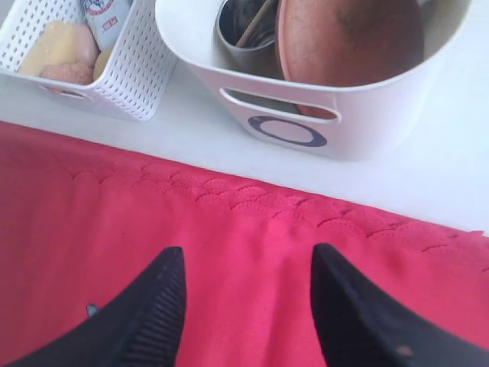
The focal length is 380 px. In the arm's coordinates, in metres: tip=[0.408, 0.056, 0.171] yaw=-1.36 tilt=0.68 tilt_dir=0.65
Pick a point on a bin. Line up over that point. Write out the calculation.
Bin: at (367, 130)
Spot straight below the gripper: (318, 269)
Gap right in the image ≈ 0.042 m
Gap up in the image ≈ 0.085 m
Image right, in the arm's axes = (cos(yaw), sin(yaw)) = (cos(-1.36), sin(-1.36)) = (0.209, -0.978)
Image up, in the arm's axes = (-sin(yaw), cos(yaw)) = (0.978, 0.209)
Move = gap right × image right + gap up × image up = 0.042 × (0.209, -0.978) + 0.085 × (0.978, 0.209) = (0.092, -0.023) m
Target = tip + move = (0.408, 0.056) + (0.092, -0.023) = (0.500, 0.033) m
Length of the move = √(0.092² + (-0.023)²) = 0.095 m
Lined up before the move (within 0.02 m)? 0.095 ≥ 0.02, so no
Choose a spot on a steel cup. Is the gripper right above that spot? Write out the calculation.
Steel cup: at (249, 34)
Spot straight below the gripper: (318, 269)
Gap right in the image ≈ -0.039 m
Gap up in the image ≈ 0.175 m
Image right, in the arm's axes = (cos(yaw), sin(yaw)) = (cos(-1.36), sin(-1.36)) = (0.209, -0.978)
Image up, in the arm's axes = (-sin(yaw), cos(yaw)) = (0.978, 0.209)
Move = gap right × image right + gap up × image up = -0.039 × (0.209, -0.978) + 0.175 × (0.978, 0.209) = (0.163, 0.075) m
Target = tip + move = (0.408, 0.056) + (0.163, 0.075) = (0.571, 0.131) m
Length of the move = √(0.163² + 0.075²) = 0.179 m
Lined up (within 0.02 m)? 0.179 ≥ 0.02, so no
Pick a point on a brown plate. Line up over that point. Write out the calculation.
Brown plate: at (351, 37)
Spot straight below the gripper: (318, 269)
Gap right in the image ≈ 0.034 m
Gap up in the image ≈ 0.165 m
Image right, in the arm's axes = (cos(yaw), sin(yaw)) = (cos(-1.36), sin(-1.36)) = (0.209, -0.978)
Image up, in the arm's axes = (-sin(yaw), cos(yaw)) = (0.978, 0.209)
Move = gap right × image right + gap up × image up = 0.034 × (0.209, -0.978) + 0.165 × (0.978, 0.209) = (0.168, 0.001) m
Target = tip + move = (0.408, 0.056) + (0.168, 0.001) = (0.576, 0.057) m
Length of the move = √(0.168² + 0.001²) = 0.168 m
Lined up before the move (within 0.02 m)? 0.168 ≥ 0.02, so no
